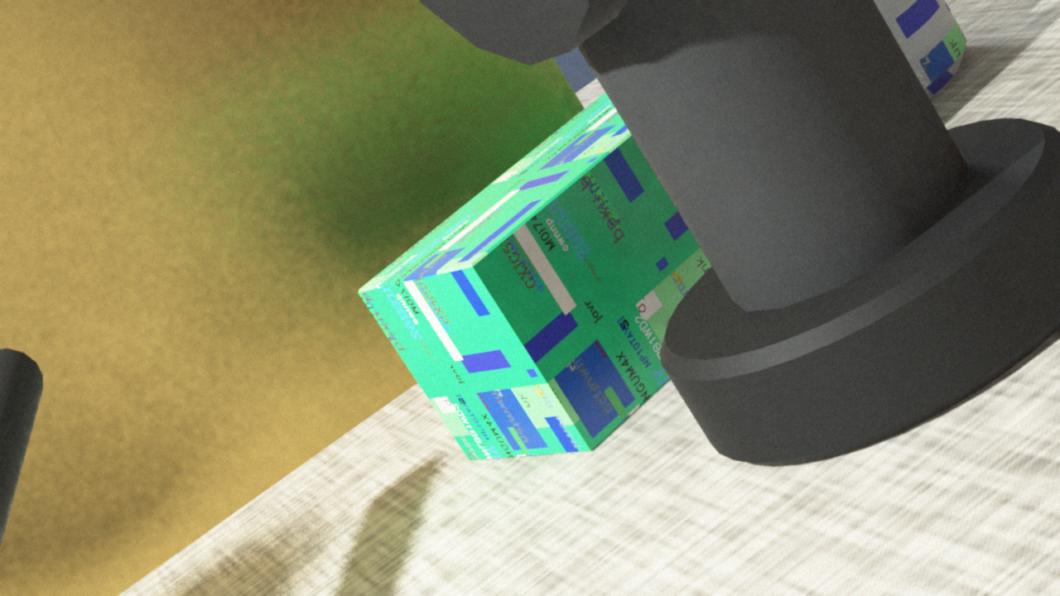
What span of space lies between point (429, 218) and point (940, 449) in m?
0.36

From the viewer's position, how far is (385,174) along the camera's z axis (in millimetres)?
836

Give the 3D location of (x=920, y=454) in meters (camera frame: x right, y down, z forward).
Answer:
(0.096, 0.038, 0.519)

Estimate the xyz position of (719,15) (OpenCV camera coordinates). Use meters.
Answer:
(0.047, -0.071, 0.529)

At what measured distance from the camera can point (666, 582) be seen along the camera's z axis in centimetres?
53.7

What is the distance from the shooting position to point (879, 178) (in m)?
0.54

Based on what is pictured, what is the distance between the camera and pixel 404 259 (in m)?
0.70

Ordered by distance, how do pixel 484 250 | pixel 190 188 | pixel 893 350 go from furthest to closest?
pixel 190 188 → pixel 484 250 → pixel 893 350

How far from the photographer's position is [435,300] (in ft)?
2.19

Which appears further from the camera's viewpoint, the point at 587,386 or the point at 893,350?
the point at 587,386

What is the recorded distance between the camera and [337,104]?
828 millimetres

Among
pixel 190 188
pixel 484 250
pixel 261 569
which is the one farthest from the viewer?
pixel 190 188

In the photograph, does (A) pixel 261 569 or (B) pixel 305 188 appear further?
(B) pixel 305 188

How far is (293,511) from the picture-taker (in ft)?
2.57

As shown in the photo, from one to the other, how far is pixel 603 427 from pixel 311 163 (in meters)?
0.22

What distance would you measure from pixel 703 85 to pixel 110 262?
13.45 inches

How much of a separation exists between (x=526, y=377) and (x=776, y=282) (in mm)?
123

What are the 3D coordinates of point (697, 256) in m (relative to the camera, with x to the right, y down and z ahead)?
(0.054, -0.014, 0.686)

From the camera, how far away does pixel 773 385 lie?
53.9 cm

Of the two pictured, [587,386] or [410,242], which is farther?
[410,242]

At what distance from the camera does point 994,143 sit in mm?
581

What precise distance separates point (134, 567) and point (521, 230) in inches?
10.18

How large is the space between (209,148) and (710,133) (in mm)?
321
